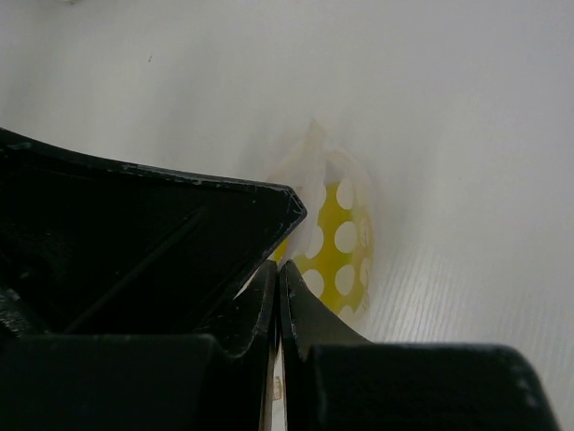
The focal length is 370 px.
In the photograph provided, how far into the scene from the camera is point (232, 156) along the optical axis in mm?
283

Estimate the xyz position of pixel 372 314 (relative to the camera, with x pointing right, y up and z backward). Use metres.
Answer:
(0.062, -0.072, -0.264)

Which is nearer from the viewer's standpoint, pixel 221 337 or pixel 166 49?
pixel 221 337

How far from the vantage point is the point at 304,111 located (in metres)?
0.283

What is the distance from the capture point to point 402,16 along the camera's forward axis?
0.938ft

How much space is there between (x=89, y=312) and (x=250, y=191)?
0.055m

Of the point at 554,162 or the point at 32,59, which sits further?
the point at 32,59

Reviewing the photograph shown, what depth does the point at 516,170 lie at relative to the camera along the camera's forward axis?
26.8 centimetres

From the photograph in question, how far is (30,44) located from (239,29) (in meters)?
0.177

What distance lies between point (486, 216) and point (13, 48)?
1.323 feet

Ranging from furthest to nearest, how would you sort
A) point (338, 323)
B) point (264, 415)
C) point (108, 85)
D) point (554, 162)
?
point (108, 85) → point (554, 162) → point (338, 323) → point (264, 415)

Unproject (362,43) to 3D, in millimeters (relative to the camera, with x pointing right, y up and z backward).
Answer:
(59, 135, -286)

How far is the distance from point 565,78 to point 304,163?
207 mm

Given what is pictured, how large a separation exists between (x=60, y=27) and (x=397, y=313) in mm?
356

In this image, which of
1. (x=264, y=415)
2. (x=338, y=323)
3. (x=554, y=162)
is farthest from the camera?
(x=554, y=162)

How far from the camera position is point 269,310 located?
95mm

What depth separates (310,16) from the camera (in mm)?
291

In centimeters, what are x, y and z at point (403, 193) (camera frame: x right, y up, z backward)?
(8.7, 1.6, -27.2)

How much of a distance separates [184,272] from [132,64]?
257mm

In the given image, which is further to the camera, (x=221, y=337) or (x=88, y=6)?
(x=88, y=6)

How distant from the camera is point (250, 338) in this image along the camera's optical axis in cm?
7.6

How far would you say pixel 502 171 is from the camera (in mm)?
269

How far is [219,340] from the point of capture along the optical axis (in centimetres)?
7.4
